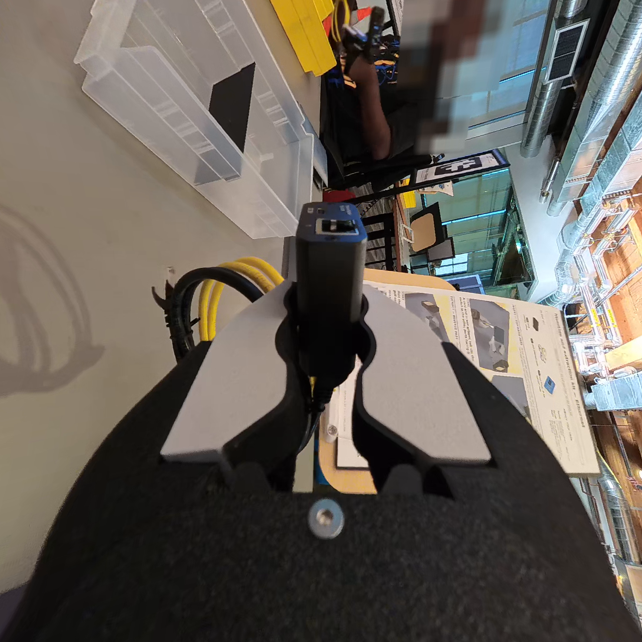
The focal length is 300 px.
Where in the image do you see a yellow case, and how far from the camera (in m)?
(300, 14), 0.725 m

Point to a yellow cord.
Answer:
(255, 275)

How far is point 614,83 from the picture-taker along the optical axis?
2.786 metres

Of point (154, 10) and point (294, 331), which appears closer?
point (294, 331)

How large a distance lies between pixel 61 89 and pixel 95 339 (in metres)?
0.217

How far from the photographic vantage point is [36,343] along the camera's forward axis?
230mm

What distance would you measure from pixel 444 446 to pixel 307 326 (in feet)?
0.183

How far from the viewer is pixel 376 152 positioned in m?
1.343

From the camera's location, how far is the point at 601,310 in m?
4.330

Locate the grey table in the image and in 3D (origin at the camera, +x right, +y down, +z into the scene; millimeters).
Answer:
(50, 224), at (-216, -77, 243)

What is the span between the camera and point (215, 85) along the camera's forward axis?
43.4cm

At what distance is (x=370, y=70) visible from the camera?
102.4 cm

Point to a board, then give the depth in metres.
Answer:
[513, 361], 0.493 metres

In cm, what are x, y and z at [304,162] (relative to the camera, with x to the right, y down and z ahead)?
(-2.7, -27.7, 51.5)

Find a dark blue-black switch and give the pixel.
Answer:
(330,264)

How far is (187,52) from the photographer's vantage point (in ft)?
1.296

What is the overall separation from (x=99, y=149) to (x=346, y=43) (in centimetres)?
114.7

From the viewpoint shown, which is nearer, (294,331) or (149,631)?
(149,631)

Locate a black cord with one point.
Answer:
[189,301]

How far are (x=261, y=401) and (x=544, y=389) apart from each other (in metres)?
0.574

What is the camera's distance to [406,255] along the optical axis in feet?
9.528

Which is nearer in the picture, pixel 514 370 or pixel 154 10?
pixel 154 10

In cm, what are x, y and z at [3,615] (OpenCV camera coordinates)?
(-20.4, 18.9, 20.5)
